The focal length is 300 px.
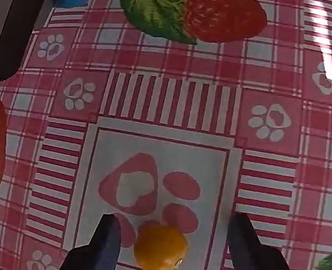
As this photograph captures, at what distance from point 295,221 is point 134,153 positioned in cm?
8.0

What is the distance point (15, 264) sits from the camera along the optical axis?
0.452 ft

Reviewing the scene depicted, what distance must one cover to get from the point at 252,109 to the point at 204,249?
0.067 meters

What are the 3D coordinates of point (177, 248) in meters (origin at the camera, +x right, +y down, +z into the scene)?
(0.004, 0.045, 0.112)

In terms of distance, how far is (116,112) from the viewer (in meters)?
0.147

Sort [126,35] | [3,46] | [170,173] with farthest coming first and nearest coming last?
1. [126,35]
2. [170,173]
3. [3,46]

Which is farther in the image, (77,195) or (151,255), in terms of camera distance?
(77,195)

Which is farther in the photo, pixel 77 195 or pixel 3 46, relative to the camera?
pixel 77 195

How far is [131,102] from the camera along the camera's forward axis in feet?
0.481

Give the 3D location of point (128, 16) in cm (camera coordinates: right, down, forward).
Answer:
(-2.2, -6.7, 16.0)

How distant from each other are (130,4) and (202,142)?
9.2 centimetres

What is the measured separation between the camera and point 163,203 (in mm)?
132

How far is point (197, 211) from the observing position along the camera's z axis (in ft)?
0.420

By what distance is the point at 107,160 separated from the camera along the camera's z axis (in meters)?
0.142

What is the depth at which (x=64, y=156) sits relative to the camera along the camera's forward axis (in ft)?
0.482

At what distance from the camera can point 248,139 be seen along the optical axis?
13.1 cm

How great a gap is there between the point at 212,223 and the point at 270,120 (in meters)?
0.053
